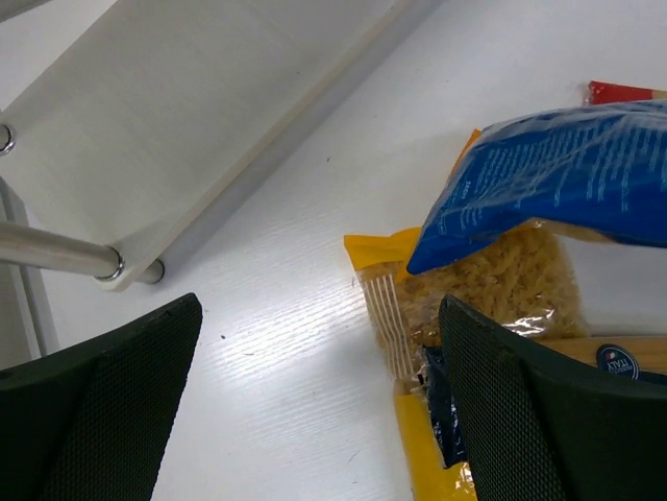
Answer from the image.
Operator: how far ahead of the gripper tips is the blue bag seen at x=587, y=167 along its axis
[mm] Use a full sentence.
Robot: Along the gripper's pointing direction, the blue bag seen at x=587, y=167 lies ahead of the fingertips by 81 mm.
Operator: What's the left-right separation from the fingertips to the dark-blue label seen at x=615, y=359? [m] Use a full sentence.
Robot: To line the gripper up with the dark-blue label seen at x=615, y=359, it needs to move 0.212 m right.
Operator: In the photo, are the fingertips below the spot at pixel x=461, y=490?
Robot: No.
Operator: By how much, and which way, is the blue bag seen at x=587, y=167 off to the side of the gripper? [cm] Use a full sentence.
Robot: The left/right displacement of the blue bag seen at x=587, y=167 relative to the tool tip is 13.2 cm right.
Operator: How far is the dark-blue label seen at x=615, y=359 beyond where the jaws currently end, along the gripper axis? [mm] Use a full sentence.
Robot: Along where the gripper points, the separation between its tips and the dark-blue label seen at x=615, y=359 is 49 mm.
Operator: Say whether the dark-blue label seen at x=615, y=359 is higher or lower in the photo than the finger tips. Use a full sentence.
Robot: In the photo, the dark-blue label seen at x=615, y=359 appears lower than the finger tips.
